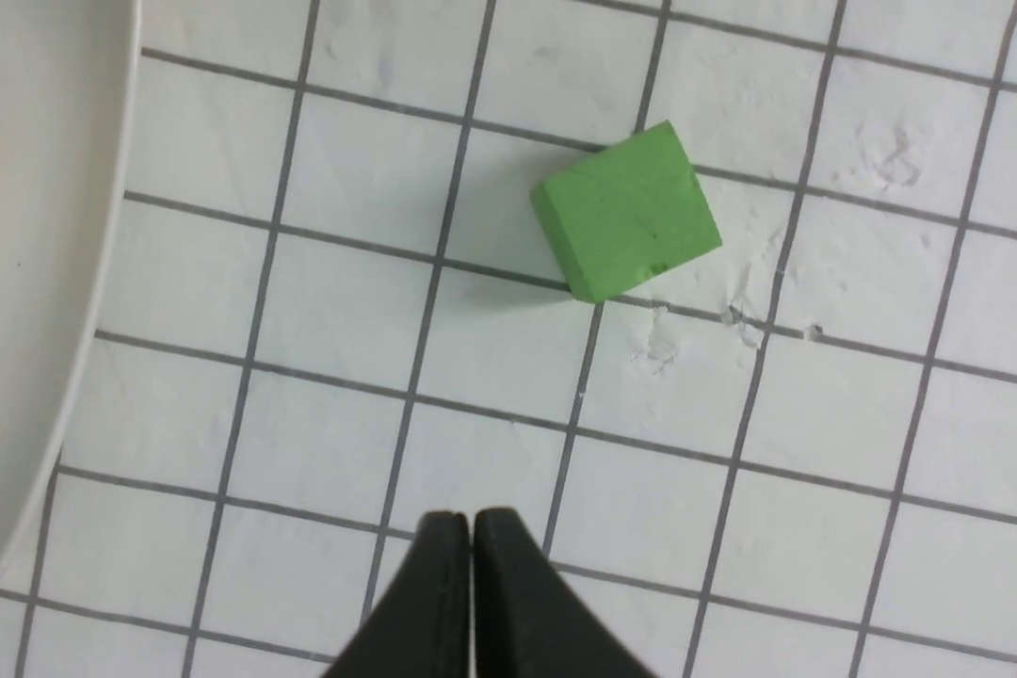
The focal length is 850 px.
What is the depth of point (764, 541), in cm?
24.9
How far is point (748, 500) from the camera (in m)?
0.25
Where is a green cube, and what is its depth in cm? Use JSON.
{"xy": [621, 205], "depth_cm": 21.0}
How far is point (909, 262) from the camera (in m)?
0.24
